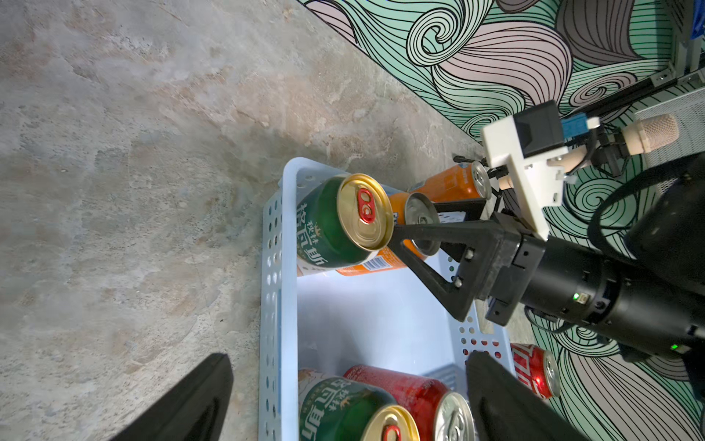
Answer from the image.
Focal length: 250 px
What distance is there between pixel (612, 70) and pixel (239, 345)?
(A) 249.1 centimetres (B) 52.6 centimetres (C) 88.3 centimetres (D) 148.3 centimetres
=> (C) 88.3 centimetres
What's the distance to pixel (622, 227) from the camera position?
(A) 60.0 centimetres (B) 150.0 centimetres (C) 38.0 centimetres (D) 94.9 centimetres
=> (A) 60.0 centimetres
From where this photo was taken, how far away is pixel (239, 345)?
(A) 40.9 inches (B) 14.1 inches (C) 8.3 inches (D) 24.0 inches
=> (C) 8.3 inches
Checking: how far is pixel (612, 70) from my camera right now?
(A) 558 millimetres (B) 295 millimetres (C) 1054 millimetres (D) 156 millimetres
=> (A) 558 millimetres
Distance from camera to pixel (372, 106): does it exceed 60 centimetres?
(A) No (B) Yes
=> (A) No
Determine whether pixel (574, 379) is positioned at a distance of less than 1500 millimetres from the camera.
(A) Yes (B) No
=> (A) Yes
